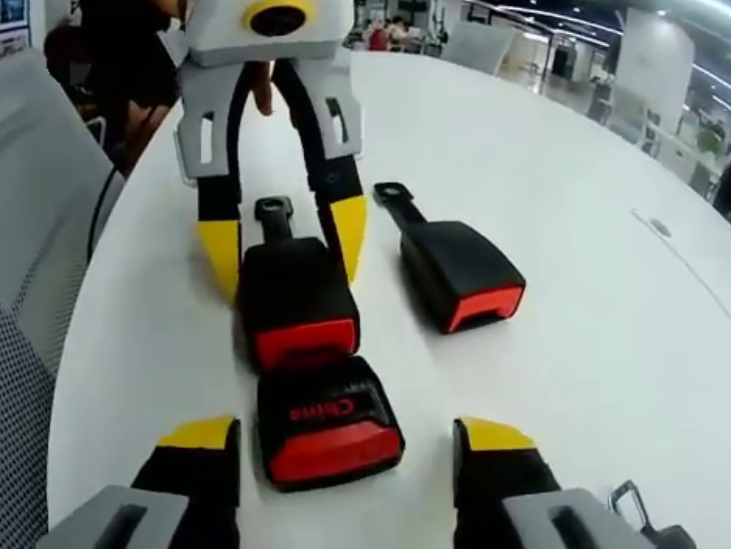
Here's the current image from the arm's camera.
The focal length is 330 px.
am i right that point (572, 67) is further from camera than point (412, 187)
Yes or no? Yes.
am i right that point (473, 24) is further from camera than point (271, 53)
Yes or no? Yes.
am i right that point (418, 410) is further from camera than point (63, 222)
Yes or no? No.
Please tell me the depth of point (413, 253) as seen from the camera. Roughly 197 millimeters.
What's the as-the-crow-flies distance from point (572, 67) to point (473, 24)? Roughly 5003 millimeters.
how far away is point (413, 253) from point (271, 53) Roughly 136 millimeters.
